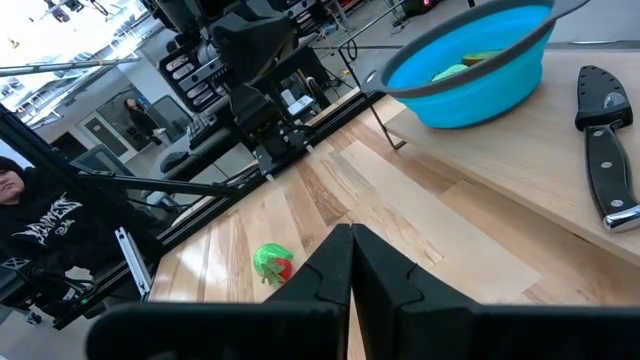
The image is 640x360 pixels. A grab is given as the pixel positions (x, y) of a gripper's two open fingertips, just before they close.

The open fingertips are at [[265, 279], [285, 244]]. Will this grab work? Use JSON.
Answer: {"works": true}

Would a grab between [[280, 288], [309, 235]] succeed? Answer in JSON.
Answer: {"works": false, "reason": "slips"}

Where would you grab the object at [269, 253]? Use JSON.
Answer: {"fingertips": [[262, 293], [298, 249]]}

